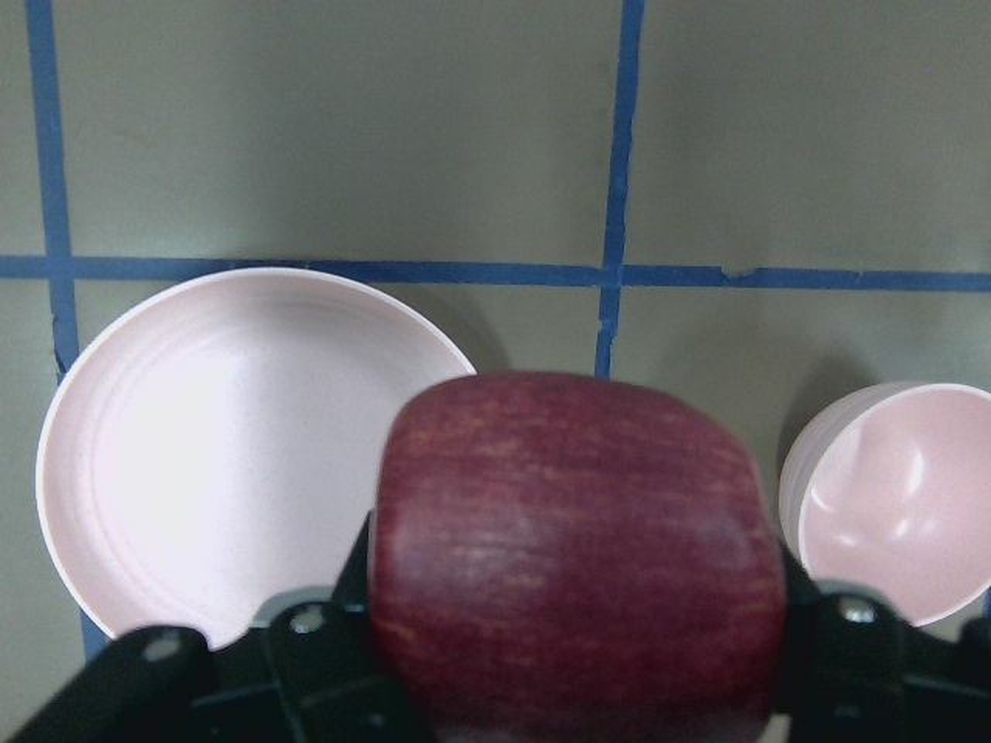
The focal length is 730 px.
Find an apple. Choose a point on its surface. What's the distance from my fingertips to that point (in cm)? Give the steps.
Where the fingertips would meet: pixel (560, 544), depth ≈ 15.9 cm
Apple: pixel (576, 581), depth ≈ 10.5 cm
Forward = object depth − fingertip depth = 10.5 − 15.9 = -5.4 cm
Right of the fingertips ≈ -0.2 cm
Down from the fingertips ≈ -0.8 cm
Straight-line distance = √(forward² + right² + down²) = √((-5.4)² + (-0.2)² + (-0.8)²) = 5.5 cm
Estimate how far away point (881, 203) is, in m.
0.353
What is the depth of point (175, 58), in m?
0.295
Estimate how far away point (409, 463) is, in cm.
11.8
